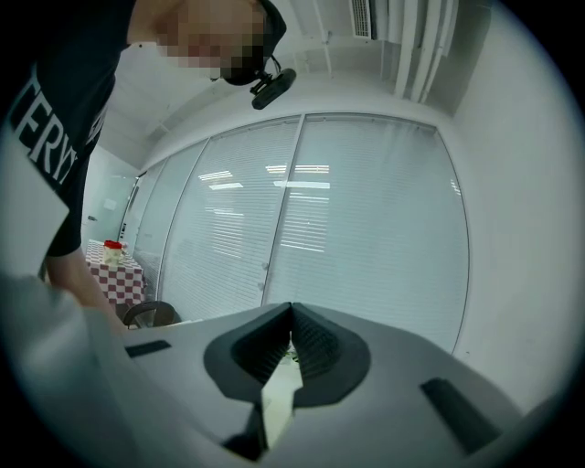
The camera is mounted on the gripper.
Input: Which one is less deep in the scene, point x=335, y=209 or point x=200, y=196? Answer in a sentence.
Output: Point x=335, y=209 is closest.
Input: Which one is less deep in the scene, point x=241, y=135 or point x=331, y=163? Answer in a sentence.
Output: Point x=331, y=163 is closest.
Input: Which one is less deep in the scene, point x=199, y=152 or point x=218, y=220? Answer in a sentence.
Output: Point x=218, y=220 is closest.
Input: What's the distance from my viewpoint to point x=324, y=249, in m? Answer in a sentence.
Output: Its depth is about 0.688 m.
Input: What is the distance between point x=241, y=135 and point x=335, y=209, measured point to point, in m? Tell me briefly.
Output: roughly 1.116 m
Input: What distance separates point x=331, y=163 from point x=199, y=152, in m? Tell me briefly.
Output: 1.414 m
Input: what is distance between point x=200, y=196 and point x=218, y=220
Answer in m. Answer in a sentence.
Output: The distance is about 0.352 m.
